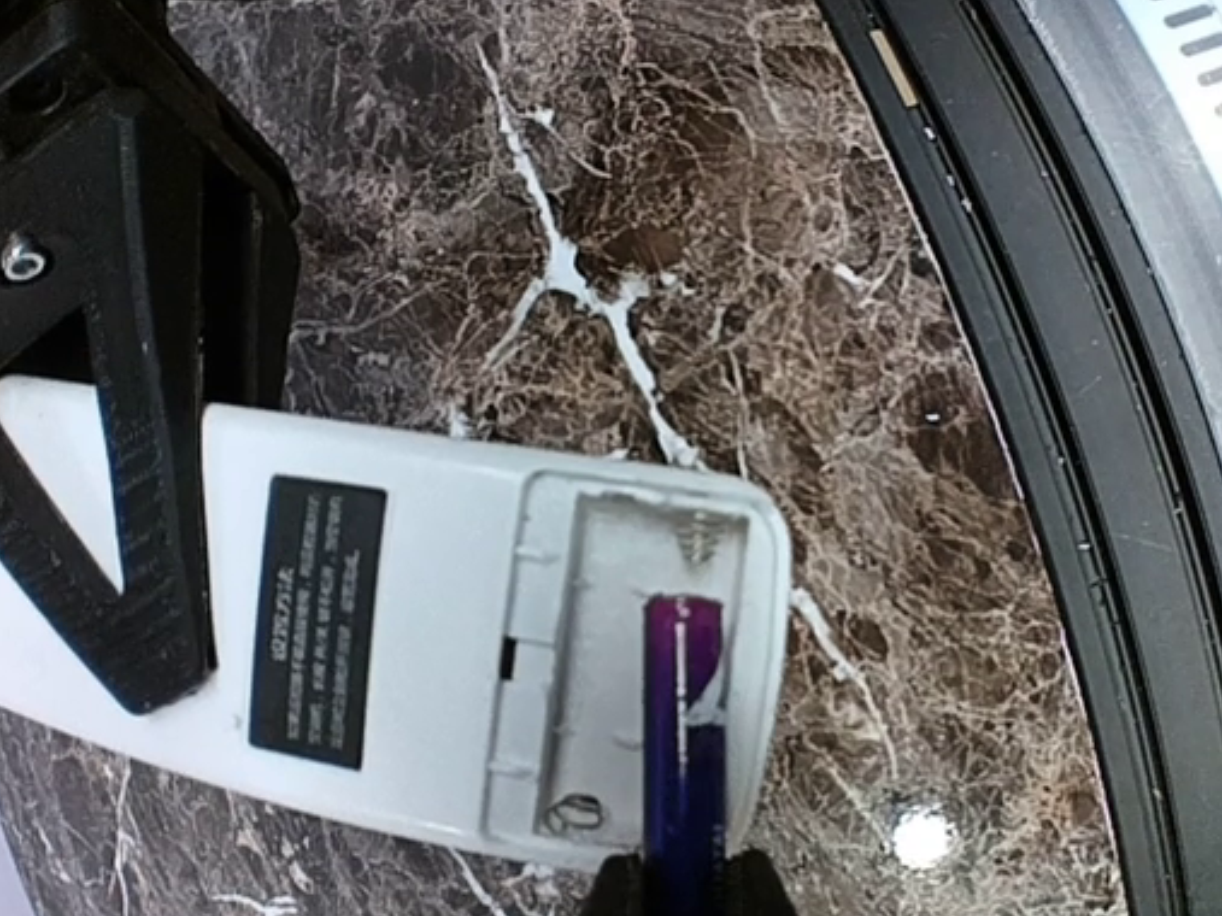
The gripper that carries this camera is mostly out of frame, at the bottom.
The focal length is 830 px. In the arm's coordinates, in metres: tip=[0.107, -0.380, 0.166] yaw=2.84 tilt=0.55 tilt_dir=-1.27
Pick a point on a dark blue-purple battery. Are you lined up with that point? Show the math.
Dark blue-purple battery: at (685, 647)
Going straight down, the gripper lands at: (688, 884)
Offset right in the picture ≈ 0.000 m
Offset up in the picture ≈ 0.030 m
Picture right, in the arm's axes = (cos(yaw), sin(yaw)) = (cos(2.84), sin(2.84)) = (-0.955, 0.297)
Picture up, in the arm's axes = (-sin(yaw), cos(yaw)) = (-0.297, -0.955)
Move = offset right × picture right + offset up × picture up = 0.000 × (-0.955, 0.297) + 0.030 × (-0.297, -0.955) = (-0.009, -0.029) m
Target = tip + move = (0.107, -0.380) + (-0.009, -0.029) = (0.098, -0.409) m
Distance to move = √((-0.009)² + (-0.029)²) = 0.030 m
Lined up (within 0.02 m)? 0.030 ≥ 0.02, so no
